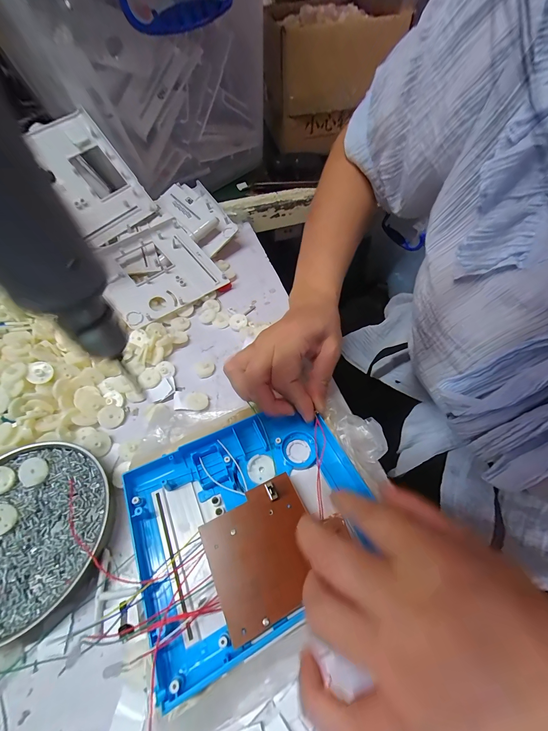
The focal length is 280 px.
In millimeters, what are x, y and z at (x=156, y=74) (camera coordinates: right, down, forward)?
(-162, -403, 387)

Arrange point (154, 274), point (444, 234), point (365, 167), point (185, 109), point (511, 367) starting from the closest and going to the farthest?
point (511, 367) < point (444, 234) < point (365, 167) < point (154, 274) < point (185, 109)

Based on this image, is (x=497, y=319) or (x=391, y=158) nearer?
(x=497, y=319)

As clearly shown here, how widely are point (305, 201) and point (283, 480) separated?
50.0 centimetres

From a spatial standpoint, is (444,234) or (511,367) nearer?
(511,367)

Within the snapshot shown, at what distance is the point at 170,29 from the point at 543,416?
1.836ft

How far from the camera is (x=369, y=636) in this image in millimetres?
123

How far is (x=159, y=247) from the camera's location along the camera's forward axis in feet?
1.276

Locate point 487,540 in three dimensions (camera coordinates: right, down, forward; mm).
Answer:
(211, 172, 276)

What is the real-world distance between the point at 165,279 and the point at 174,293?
0.024 m

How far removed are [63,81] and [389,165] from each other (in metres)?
0.450

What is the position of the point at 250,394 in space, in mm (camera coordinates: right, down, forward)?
(-20, 24, 230)

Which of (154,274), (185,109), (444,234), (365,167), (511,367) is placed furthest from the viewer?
(185,109)

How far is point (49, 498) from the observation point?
0.242m

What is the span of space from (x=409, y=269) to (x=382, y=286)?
0.095 meters

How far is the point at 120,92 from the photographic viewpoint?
1.320 ft

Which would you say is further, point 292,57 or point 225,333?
point 292,57

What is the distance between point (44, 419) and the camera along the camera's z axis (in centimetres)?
27.5

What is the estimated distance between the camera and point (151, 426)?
0.273m

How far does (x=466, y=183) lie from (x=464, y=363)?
0.124 m

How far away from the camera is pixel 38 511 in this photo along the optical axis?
9.35 inches

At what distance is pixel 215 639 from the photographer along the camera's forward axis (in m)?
0.165

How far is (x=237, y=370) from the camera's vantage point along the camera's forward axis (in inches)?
9.35
